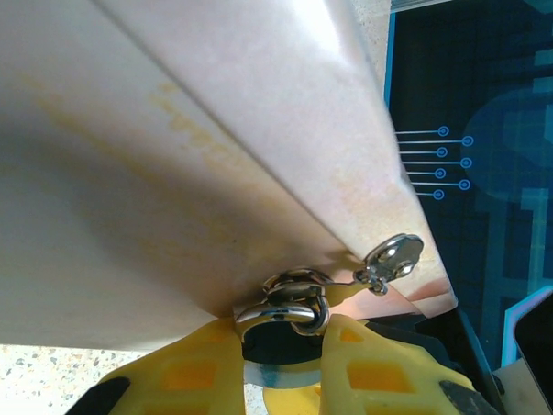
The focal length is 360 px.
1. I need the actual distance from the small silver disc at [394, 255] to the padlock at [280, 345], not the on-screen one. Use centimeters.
3.2 centimeters
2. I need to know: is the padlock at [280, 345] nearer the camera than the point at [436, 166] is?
yep
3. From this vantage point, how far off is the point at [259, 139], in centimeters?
4.4 centimeters
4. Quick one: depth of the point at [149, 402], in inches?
2.2 inches
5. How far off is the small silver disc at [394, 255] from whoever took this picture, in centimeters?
6.9 centimeters
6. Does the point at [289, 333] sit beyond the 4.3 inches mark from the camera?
nope
